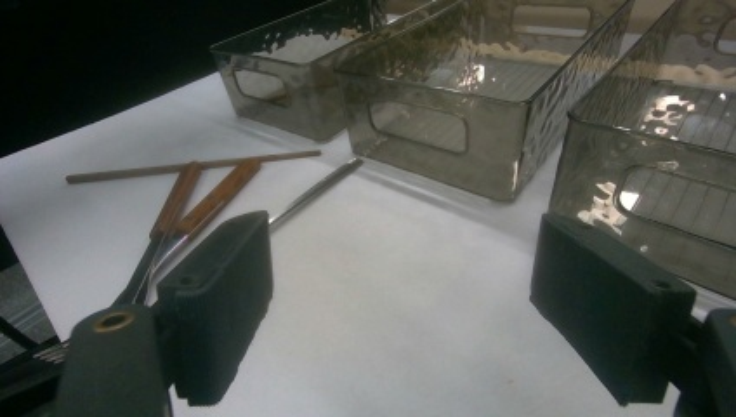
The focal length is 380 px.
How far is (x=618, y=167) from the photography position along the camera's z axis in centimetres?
18.7

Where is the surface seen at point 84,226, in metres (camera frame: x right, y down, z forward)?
(-0.235, 0.015, 0.310)

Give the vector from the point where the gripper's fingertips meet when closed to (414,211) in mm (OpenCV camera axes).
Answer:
(25, -5, 160)

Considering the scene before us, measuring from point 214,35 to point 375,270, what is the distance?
58.8 cm

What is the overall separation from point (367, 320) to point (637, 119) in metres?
0.295

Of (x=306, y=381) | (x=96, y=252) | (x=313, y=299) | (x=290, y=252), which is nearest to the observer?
(x=306, y=381)

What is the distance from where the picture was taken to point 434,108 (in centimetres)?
25.1

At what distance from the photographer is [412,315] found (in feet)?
0.679

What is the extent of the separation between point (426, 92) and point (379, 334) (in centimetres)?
15.4

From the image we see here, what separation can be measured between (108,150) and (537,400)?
46.1 cm

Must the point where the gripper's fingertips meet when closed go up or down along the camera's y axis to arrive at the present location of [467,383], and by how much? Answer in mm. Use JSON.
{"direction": "down", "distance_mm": 75}

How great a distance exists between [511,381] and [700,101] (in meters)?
0.328

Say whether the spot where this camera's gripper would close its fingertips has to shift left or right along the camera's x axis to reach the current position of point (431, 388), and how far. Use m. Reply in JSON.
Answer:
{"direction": "right", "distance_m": 0.021}

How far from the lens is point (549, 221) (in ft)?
0.295

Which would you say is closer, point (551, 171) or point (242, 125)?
point (551, 171)

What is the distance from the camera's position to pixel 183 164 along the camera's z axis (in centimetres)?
36.2

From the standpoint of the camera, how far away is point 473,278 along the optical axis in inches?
8.66

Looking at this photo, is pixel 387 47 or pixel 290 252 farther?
pixel 387 47

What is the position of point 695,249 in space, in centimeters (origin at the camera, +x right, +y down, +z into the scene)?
(16.0, 2.0, 18.3)

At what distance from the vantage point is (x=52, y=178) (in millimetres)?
380

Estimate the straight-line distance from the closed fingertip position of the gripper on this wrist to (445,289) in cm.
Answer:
11.8

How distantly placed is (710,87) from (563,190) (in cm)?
25.7

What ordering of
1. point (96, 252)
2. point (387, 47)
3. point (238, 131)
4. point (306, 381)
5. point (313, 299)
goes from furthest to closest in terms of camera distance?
point (238, 131) → point (387, 47) → point (96, 252) → point (313, 299) → point (306, 381)

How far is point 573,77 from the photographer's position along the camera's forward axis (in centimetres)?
27.0

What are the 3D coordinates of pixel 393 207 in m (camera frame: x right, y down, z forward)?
(0.019, -0.001, 0.277)

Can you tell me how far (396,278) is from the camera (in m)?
0.228

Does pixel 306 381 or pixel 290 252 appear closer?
pixel 306 381
